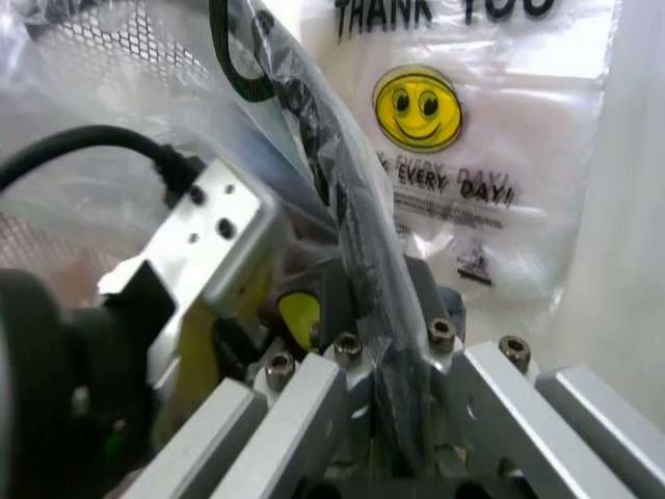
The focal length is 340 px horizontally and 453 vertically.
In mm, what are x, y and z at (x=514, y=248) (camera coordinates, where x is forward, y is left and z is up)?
(353, -196, 2)

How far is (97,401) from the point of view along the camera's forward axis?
0.101m

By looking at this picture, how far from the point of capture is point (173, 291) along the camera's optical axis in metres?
0.120

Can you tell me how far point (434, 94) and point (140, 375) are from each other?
34.6 centimetres

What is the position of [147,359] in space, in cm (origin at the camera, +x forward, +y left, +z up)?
(11.5, 6.2, -2.8)

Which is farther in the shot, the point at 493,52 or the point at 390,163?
the point at 390,163

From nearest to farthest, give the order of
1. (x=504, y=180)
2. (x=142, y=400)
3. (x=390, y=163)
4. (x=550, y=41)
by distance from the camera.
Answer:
(x=142, y=400), (x=550, y=41), (x=504, y=180), (x=390, y=163)

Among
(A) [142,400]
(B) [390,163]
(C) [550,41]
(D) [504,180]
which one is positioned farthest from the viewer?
(B) [390,163]

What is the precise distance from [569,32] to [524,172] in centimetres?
9.4

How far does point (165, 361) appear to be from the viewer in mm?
113

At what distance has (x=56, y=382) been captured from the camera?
0.095 meters

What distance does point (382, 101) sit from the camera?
41.0cm

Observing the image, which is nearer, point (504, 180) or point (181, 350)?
point (181, 350)

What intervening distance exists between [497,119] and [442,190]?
0.081 meters

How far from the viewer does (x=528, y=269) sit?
0.349m

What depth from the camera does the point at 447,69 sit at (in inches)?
13.68

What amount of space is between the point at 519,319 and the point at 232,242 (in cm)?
35.0

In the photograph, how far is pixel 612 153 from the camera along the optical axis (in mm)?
341

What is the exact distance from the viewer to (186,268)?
0.122 meters

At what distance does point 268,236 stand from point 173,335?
0.144 feet

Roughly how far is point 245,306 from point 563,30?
317 millimetres

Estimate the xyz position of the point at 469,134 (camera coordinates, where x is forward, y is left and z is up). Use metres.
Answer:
(0.350, -0.146, 0.091)

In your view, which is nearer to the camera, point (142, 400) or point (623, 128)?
point (142, 400)
